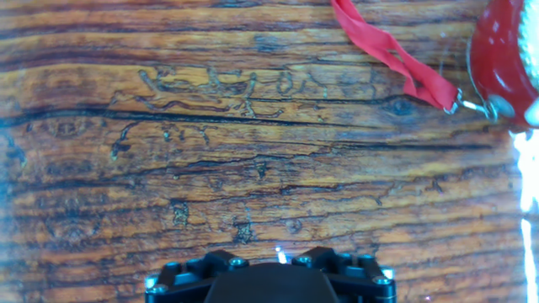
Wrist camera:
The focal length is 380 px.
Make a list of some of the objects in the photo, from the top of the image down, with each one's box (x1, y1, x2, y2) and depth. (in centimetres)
- red ribbon strap: [331, 0, 457, 110], 43.4 cm
- red shiny round object: [469, 0, 539, 127], 37.2 cm

